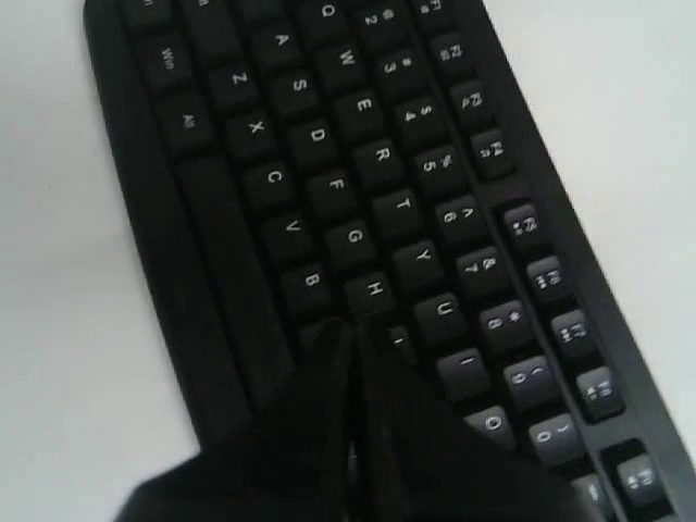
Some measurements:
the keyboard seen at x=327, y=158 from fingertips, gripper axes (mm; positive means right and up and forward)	[-7, 36, 77]
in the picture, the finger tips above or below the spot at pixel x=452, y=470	above
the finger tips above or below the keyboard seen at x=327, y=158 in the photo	below
